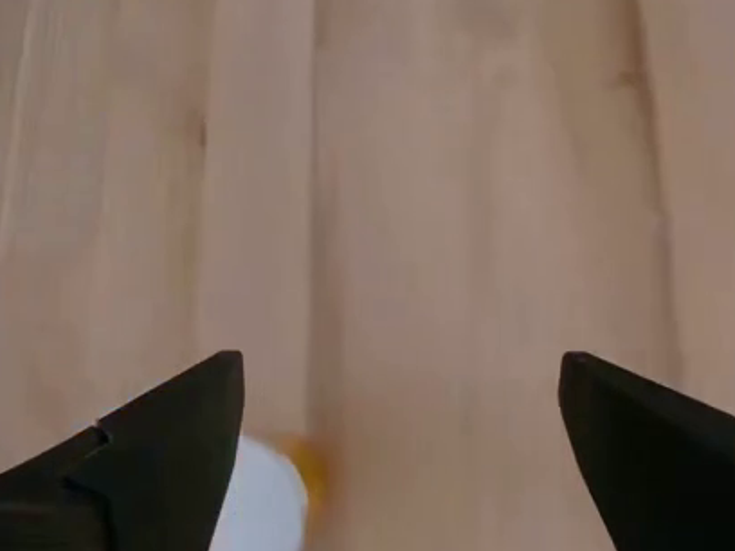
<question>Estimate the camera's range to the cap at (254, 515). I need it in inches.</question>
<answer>roughly 6.0 inches</answer>
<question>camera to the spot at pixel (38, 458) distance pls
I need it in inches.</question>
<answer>roughly 2.6 inches</answer>
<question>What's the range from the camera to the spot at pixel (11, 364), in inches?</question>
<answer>roughly 9.3 inches</answer>
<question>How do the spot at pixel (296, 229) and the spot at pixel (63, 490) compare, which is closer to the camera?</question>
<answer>the spot at pixel (63, 490)</answer>
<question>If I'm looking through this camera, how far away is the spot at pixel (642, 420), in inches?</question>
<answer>roughly 3.2 inches</answer>
